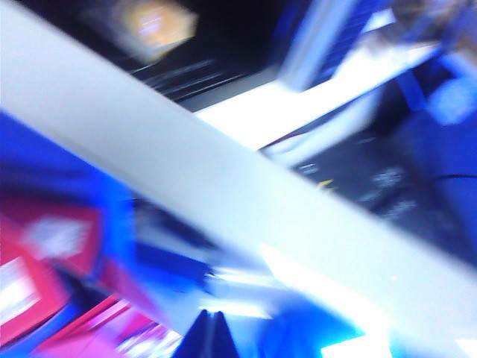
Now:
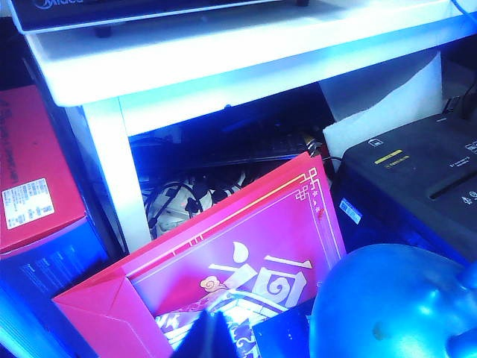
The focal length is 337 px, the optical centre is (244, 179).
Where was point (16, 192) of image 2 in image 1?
out of view
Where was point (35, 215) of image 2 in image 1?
[17, 312]
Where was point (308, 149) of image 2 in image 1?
hidden
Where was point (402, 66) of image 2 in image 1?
hidden
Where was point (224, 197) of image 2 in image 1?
hidden
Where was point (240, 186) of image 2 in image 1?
hidden
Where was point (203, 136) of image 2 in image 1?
hidden
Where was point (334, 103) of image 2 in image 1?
hidden
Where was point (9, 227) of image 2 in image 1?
out of view
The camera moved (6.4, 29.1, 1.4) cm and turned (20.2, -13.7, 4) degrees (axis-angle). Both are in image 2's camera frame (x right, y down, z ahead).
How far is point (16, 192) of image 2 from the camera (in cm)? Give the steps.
Same point in image 1: out of view, so can't triangulate
Estimated depth: about 40.2 cm
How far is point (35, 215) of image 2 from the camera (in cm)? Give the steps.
Same point in image 1: (17, 312)
Lens distortion: small
Corrected for the turn = (17, 312) rotated by (-20.2, 13.7, -4) degrees = (98, 463)
Parallax in y = 463 - 215 = 248 px
Pixels from centre = 463 - 179 = 284 px
Depth = (focal length * move down - pixels from centre * move ahead) / parallax = (337 * 29.1 - 284 * 1.4) / 248 = (9806.7 - 397.6) / 248 = 9409.1 / 248 = 37.9 cm
